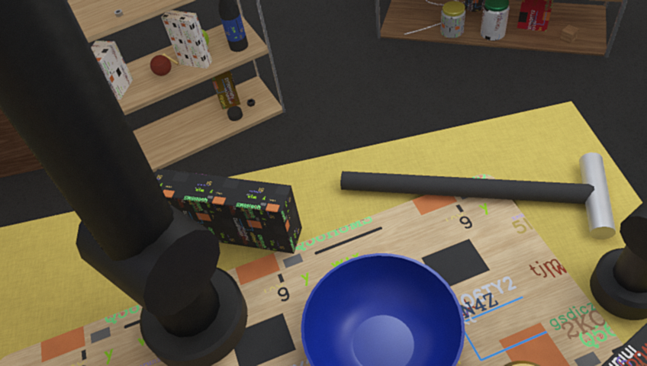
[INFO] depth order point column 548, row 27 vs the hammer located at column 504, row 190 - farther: point column 548, row 27
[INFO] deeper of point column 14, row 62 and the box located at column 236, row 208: box located at column 236, row 208
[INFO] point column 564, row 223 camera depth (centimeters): 66.5
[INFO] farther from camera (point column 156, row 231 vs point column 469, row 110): point column 469, row 110
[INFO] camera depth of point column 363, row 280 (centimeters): 61.8
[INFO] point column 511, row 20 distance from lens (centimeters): 209.8
